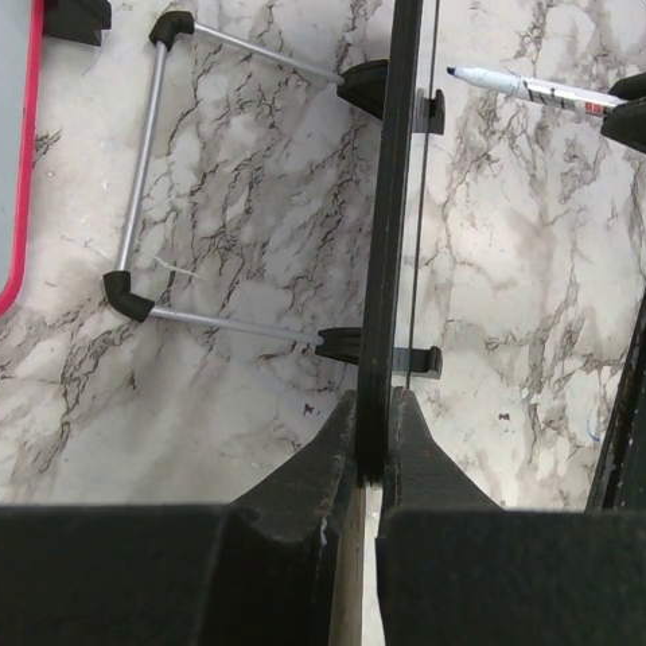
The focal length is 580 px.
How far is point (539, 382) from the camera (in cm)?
39.7
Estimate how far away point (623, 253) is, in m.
0.49
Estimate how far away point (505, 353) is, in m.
0.38
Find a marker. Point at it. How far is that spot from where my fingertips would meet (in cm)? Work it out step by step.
Where the fingertips would meet: pixel (379, 404), depth ≈ 14.9 cm
Marker: pixel (586, 101), depth ≈ 26.0 cm
Forward = object depth - fingertip depth = 26.0 - 14.9 = 11.1 cm
Right of the fingertips ≈ 8.7 cm
Down from the fingertips ≈ -12.1 cm
Total distance = √(forward² + right² + down²) = √(11.1² + 8.7² + (-12.1)²) = 18.6 cm
